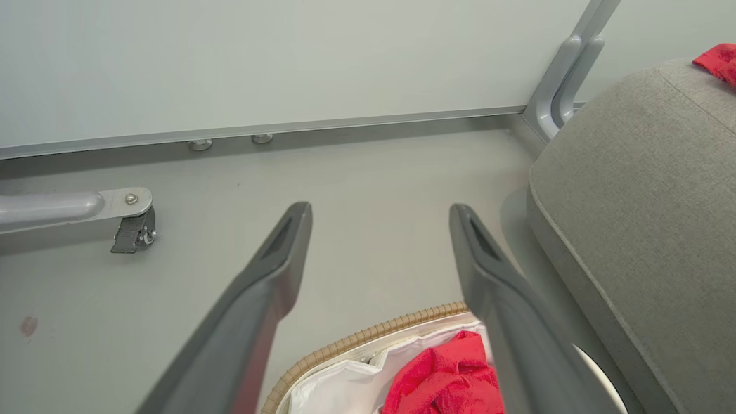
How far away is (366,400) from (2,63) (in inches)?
22.13

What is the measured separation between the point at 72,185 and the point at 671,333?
82.0 centimetres

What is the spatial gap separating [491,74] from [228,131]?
0.484m

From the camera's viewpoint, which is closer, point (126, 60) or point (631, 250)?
point (631, 250)

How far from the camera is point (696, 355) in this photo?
0.325m

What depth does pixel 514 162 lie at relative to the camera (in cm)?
72.8

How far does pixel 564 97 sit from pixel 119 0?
789mm

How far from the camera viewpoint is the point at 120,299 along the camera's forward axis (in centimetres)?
44.3

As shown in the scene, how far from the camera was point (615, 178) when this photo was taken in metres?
0.382

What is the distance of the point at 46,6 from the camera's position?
34.6cm

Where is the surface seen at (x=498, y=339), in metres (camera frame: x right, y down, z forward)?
(0.028, 0.028, 0.074)

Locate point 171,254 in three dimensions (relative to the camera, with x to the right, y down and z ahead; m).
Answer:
(-0.280, 0.068, 0.489)

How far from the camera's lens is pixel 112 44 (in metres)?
0.399

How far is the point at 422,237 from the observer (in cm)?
57.4

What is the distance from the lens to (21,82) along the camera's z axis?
15.62 inches

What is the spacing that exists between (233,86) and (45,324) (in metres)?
0.390

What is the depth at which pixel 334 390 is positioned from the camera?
32.6 cm

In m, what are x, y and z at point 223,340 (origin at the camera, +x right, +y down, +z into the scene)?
(-0.027, 0.025, 0.065)

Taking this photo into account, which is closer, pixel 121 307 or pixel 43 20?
pixel 43 20

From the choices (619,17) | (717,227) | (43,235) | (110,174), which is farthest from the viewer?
(619,17)

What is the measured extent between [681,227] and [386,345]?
0.313 metres

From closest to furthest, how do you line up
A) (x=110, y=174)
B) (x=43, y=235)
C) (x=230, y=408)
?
1. (x=230, y=408)
2. (x=43, y=235)
3. (x=110, y=174)
